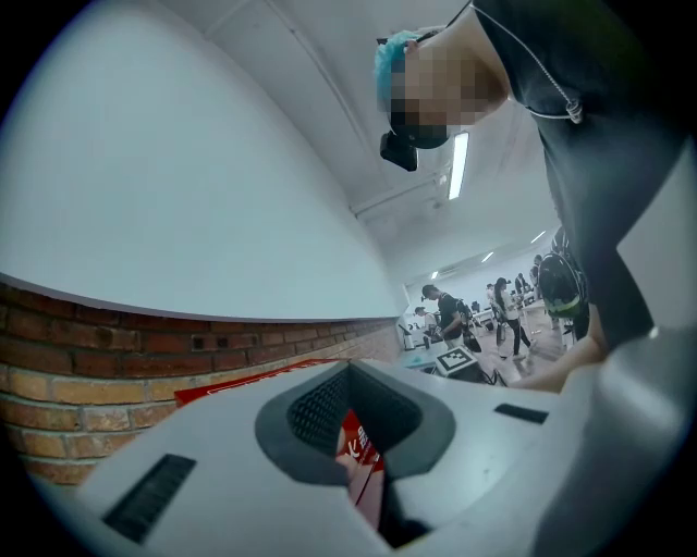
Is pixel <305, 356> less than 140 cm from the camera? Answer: Yes.
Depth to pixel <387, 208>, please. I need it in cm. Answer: 234.2 cm, roughly.
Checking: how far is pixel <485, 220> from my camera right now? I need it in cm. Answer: It's roughly 254.1 cm from the lens.
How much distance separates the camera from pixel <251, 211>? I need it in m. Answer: 0.489 m, roughly.
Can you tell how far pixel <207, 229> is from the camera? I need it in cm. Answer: Somewhere near 33.2 cm.
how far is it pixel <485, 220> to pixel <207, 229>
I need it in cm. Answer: About 387.1 cm.
